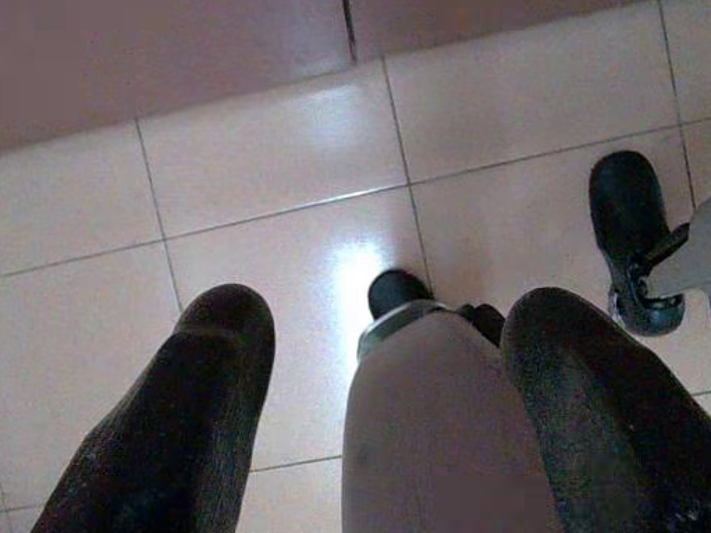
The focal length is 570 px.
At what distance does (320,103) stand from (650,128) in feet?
1.124

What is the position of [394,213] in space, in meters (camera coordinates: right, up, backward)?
(0.041, 0.057, -0.609)

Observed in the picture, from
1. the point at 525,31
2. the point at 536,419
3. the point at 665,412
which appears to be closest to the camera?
the point at 665,412

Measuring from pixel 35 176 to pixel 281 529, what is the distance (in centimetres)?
50.3

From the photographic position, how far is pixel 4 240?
2.146ft

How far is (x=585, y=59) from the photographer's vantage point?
1.888 feet

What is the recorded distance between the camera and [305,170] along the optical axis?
0.613 meters

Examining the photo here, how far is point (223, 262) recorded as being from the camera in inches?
24.95

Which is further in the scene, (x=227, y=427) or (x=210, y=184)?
(x=210, y=184)

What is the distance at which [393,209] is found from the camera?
1.997ft

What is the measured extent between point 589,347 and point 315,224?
0.547 meters

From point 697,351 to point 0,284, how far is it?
793 millimetres

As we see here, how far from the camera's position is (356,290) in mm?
623

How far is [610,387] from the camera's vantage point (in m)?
0.072

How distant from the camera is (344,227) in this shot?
24.25 inches

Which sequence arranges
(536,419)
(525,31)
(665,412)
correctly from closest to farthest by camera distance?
(665,412) → (536,419) → (525,31)

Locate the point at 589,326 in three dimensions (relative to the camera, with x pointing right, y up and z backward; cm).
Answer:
(3.5, -0.9, -8.5)

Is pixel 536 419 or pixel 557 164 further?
pixel 557 164

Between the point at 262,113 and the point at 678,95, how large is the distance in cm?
43.1

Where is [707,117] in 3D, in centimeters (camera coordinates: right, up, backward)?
(35.7, 15.1, -57.2)

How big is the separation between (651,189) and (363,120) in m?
0.303

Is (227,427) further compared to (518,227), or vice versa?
(518,227)

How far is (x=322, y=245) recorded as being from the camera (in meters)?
0.621
